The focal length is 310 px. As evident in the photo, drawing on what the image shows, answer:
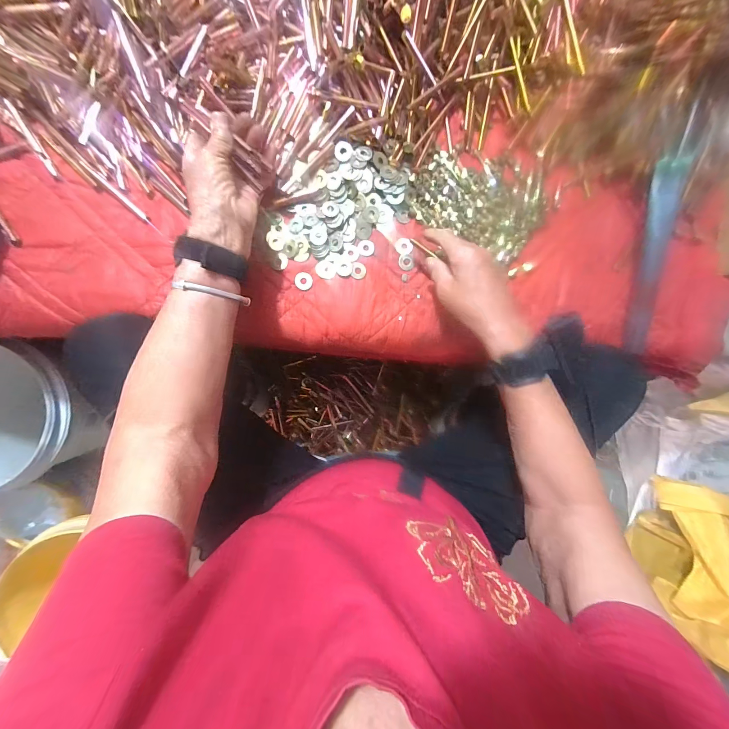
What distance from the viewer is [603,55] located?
394 millimetres

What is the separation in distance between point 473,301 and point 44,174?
0.533 m

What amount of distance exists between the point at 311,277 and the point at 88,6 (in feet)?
1.254

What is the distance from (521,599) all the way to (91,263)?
22.39 inches

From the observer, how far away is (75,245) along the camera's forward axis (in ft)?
1.255

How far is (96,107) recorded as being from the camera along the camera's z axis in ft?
1.199

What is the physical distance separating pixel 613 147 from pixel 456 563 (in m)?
0.550

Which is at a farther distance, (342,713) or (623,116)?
(623,116)

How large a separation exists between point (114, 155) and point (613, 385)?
66.1 centimetres

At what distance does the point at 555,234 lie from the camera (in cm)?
43.6

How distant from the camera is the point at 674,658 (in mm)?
182

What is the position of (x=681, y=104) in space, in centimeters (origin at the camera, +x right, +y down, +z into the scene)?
(38.9, -31.9, 38.3)

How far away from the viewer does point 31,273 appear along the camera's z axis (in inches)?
14.59

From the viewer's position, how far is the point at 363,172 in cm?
40.0

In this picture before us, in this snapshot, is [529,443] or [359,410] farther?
[359,410]

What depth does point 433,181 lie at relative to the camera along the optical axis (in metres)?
0.415

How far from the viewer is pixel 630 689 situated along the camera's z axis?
0.547 feet

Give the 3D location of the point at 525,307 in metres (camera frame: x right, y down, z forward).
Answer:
(0.218, -0.078, 0.424)

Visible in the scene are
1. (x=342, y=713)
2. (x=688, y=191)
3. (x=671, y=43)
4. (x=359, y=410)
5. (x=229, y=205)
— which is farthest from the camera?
(x=359, y=410)

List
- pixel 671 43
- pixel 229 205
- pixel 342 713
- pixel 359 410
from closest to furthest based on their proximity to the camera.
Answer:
pixel 342 713
pixel 229 205
pixel 671 43
pixel 359 410

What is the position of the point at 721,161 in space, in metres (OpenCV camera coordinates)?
(0.487, -0.278, 0.426)

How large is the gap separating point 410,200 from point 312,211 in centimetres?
13.0

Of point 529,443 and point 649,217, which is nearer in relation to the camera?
point 529,443
